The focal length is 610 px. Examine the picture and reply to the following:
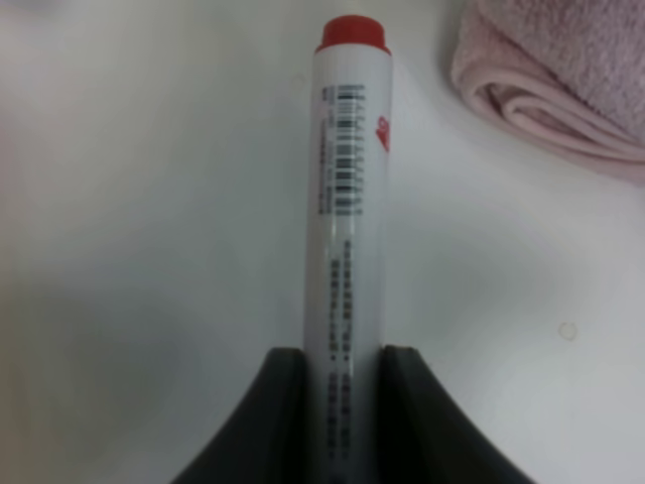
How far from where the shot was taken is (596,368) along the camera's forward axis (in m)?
0.169

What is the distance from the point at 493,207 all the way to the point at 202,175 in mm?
81

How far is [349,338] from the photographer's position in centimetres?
10.7

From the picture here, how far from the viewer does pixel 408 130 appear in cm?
17.0

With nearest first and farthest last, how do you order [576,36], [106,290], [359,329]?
[359,329]
[576,36]
[106,290]

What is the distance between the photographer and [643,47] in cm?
12.5

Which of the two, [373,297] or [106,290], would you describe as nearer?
[373,297]

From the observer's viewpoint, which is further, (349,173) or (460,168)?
(460,168)

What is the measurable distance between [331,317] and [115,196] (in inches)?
3.04

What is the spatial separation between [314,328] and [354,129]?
3.7 centimetres

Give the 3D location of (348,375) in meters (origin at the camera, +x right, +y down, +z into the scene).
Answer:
(0.005, 0.023, 0.107)

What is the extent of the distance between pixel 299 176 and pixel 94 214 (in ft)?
0.176

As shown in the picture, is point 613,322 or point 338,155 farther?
point 613,322

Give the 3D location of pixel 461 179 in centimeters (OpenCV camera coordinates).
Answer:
(4.0, -1.9, 17.1)

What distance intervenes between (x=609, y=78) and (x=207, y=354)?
0.113 meters

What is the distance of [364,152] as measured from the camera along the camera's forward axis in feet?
0.360

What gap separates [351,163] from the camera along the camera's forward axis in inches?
4.30

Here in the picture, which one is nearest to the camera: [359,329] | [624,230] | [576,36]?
[359,329]

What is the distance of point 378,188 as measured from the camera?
4.38 inches

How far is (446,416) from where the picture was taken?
3.45 inches

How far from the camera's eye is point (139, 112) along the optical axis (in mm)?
161

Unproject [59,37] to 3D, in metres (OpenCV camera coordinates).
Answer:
(-0.068, -0.054, 0.161)

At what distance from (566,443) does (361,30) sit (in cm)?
12.1
